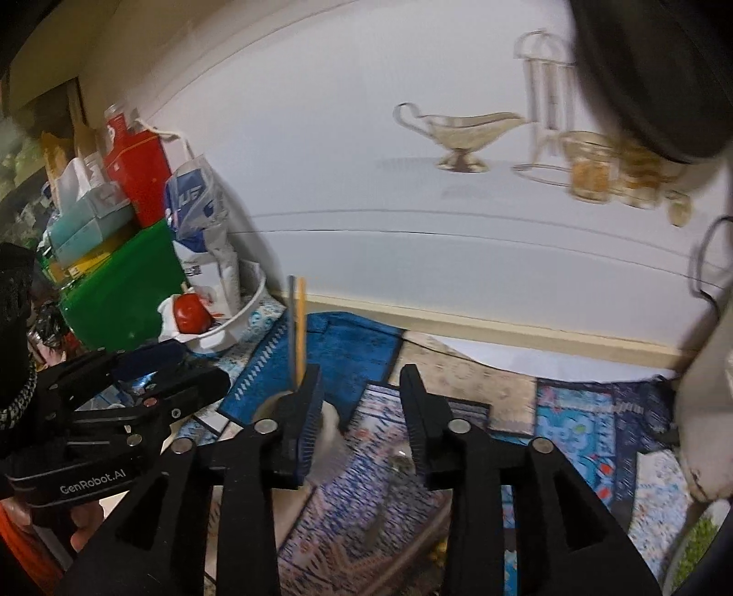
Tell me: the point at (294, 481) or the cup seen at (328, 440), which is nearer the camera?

The point at (294, 481)

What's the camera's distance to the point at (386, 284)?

41.8 centimeters

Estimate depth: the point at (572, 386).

30.1 centimeters

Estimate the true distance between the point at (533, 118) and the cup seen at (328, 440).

37.3 centimeters

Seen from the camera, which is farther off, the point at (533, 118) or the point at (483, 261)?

The point at (483, 261)

